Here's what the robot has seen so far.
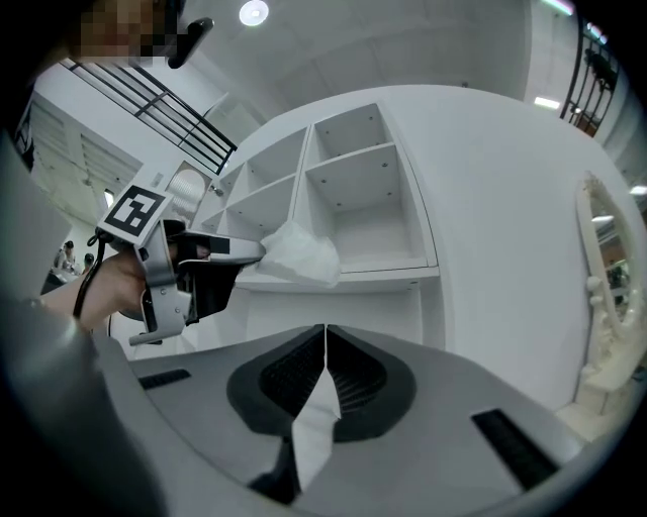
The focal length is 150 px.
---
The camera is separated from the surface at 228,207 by 60.7 cm.
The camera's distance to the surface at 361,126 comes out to 51.5 cm.
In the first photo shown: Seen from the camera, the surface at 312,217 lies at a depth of 44.0 cm.
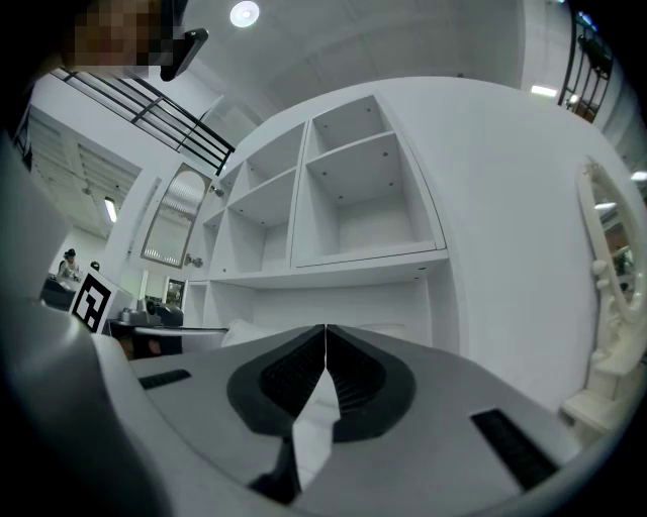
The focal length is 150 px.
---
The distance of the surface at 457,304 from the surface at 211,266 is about 72.9 cm.
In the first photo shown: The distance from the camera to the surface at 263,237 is 80.5 cm.
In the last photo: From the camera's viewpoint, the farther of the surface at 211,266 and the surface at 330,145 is the surface at 330,145.
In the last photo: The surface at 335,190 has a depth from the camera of 52.3 cm.
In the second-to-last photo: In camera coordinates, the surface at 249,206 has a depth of 60.1 cm.
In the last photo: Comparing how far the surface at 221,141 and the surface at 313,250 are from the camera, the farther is the surface at 221,141.
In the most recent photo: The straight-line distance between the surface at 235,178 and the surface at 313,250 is 85.0 cm.
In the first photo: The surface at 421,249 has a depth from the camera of 25.3 cm.
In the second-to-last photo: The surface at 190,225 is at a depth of 67.5 cm.
